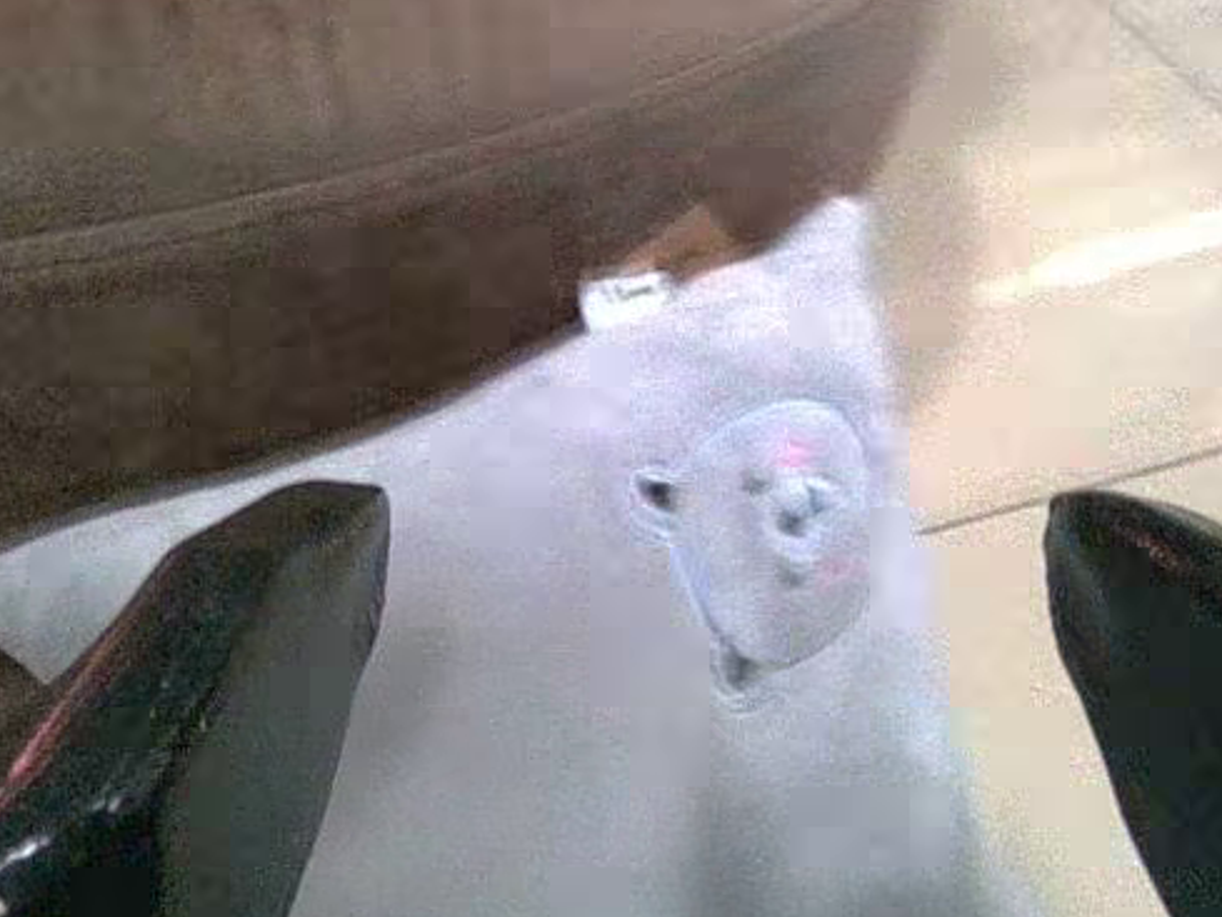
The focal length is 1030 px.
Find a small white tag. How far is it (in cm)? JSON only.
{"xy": [611, 301], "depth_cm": 29.5}
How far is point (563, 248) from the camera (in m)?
0.298
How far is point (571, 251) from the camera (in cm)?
30.1
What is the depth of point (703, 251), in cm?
33.0
